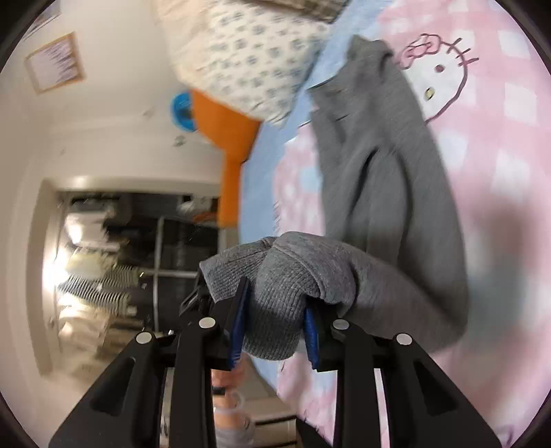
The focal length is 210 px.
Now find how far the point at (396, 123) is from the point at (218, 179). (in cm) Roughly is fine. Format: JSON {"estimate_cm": 142}
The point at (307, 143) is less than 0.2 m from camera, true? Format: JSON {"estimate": false}
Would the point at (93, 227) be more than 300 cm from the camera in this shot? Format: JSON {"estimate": false}
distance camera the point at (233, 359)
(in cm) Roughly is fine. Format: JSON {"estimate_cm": 6}
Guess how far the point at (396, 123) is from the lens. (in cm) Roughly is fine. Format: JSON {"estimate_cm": 19}
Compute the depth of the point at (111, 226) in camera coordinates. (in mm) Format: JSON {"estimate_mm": 1912}
